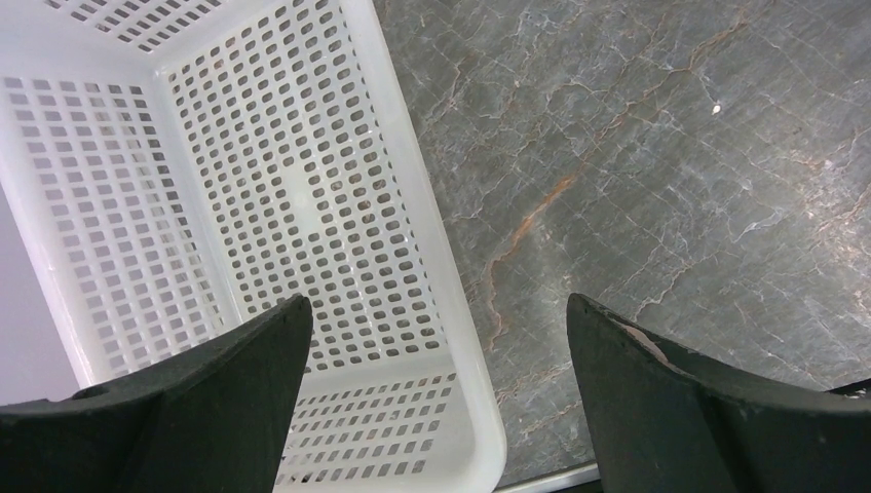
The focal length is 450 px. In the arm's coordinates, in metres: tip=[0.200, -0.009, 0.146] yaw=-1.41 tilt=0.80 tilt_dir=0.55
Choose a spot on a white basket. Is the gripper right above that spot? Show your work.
White basket: pixel (213, 195)
Going straight down, the gripper lands at: (518, 244)
Error right in the image: about -0.240 m
Error up in the image: about 0.029 m
Image right, in the arm's axes = (cos(yaw), sin(yaw)) = (cos(-1.41), sin(-1.41)) = (0.160, -0.987)
Image up, in the arm's axes = (-sin(yaw), cos(yaw)) = (0.987, 0.160)
Move = error right * image right + error up * image up = -0.240 * (0.160, -0.987) + 0.029 * (0.987, 0.160) = (-0.010, 0.242) m
Goal = tip + move = (0.200, -0.009) + (-0.010, 0.242) = (0.190, 0.233) m
Length of the move = sqrt((-0.010)^2 + 0.242^2) = 0.242 m
Lined up (within 0.02 m)? 0.242 >= 0.02, so no
